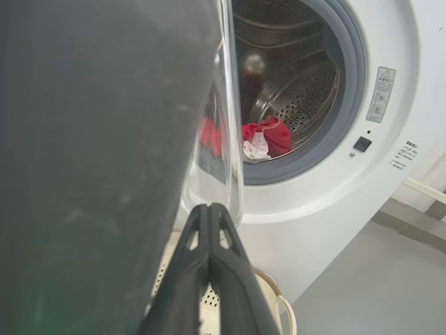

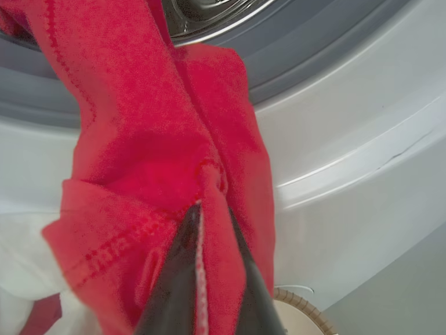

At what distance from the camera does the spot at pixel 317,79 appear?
14 cm
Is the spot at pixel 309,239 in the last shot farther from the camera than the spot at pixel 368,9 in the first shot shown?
no
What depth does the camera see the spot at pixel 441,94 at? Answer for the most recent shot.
15 cm
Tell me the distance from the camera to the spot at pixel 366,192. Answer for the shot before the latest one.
49 cm
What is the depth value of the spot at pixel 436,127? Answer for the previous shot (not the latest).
43 cm
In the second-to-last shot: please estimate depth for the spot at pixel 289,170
50 cm
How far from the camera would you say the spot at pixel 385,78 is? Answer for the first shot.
42 cm
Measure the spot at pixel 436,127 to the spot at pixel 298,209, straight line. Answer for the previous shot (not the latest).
24 cm
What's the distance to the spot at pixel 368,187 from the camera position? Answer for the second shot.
19 cm
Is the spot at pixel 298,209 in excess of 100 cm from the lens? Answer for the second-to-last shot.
no
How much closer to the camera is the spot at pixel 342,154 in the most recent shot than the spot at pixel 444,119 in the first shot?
25 cm
